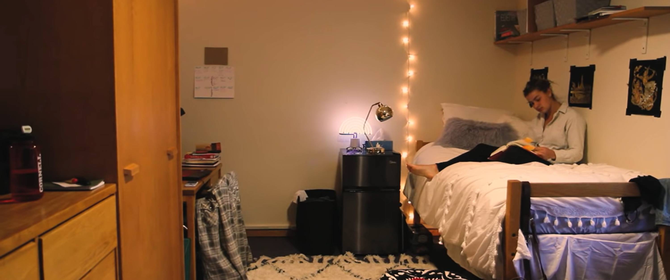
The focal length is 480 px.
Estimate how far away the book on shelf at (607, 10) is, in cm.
258.0
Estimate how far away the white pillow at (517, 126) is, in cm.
361.3
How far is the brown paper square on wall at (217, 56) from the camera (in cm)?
379.5
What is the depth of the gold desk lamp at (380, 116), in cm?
357.4
